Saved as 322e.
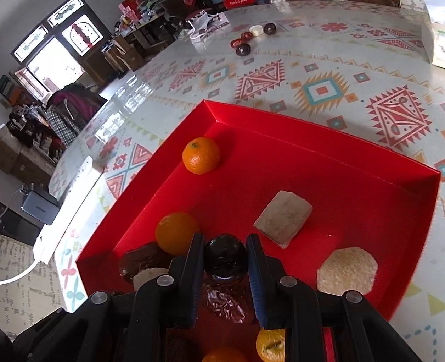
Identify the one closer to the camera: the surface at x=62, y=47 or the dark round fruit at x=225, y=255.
the dark round fruit at x=225, y=255
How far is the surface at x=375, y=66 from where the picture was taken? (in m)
0.192 meters
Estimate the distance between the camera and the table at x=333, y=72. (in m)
0.218 meters
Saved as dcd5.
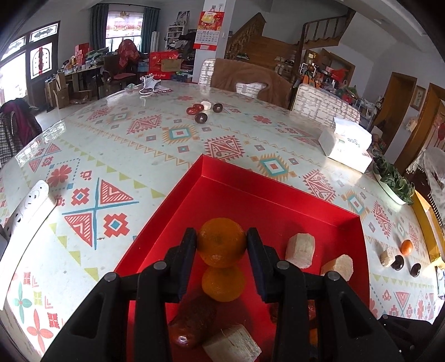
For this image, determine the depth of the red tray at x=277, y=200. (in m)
0.207 meters
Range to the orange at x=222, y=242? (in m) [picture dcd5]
0.107 meters
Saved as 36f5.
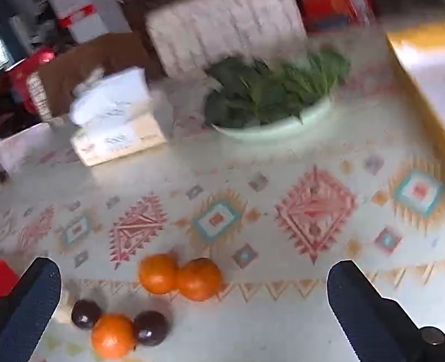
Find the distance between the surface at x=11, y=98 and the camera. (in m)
3.249 meters
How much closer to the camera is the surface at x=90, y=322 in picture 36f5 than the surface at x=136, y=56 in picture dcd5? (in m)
1.946 meters
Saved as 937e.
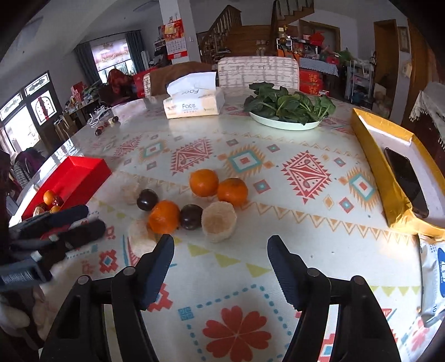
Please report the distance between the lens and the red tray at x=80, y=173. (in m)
0.303 meters
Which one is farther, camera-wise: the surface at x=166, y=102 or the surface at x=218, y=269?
the surface at x=166, y=102
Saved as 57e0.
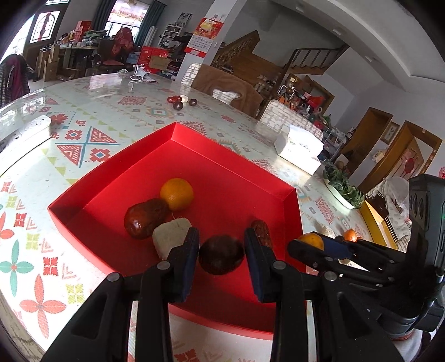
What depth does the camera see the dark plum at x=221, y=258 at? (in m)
0.097 meters
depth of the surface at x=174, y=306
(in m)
0.083 meters
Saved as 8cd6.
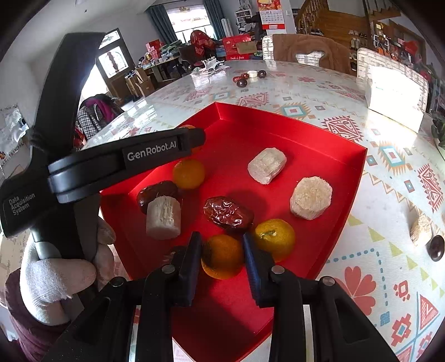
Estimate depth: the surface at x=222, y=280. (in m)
0.122 meters
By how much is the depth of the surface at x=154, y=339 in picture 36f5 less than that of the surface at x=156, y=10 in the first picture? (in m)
2.262 meters
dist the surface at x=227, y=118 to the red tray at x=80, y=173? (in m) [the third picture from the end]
0.371 meters
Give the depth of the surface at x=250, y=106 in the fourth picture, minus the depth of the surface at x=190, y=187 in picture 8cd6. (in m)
0.132 meters
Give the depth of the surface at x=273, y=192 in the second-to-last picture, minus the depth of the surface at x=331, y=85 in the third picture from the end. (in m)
-1.826 meters
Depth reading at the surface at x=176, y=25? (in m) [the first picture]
2.649 meters
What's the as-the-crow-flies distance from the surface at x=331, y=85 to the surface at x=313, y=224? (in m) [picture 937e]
3.354 meters
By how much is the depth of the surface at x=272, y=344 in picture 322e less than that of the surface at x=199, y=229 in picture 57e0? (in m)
0.088 meters
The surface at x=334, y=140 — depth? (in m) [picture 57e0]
3.253 meters
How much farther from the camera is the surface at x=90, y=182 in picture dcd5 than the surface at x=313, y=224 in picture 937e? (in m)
0.028 meters
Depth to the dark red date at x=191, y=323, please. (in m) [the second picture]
0.086 meters
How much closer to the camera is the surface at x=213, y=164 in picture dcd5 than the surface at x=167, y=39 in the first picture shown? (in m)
2.829 meters
